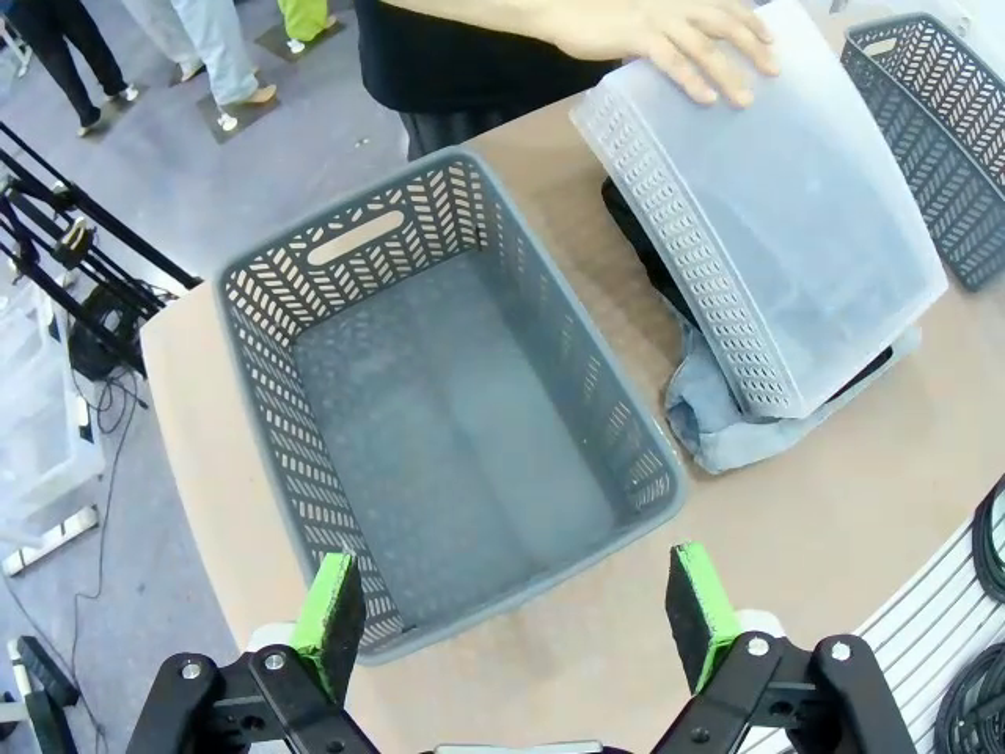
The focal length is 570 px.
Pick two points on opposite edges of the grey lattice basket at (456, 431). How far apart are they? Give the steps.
Physical size ≈ 22.1 cm
Edge pixels: (275, 489), (586, 315)
Size in pixels = sqrt((586 - 275)^2 + (489 - 315)^2) = 356 px
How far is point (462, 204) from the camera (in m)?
0.455
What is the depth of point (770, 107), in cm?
34.5
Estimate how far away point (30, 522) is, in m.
1.385
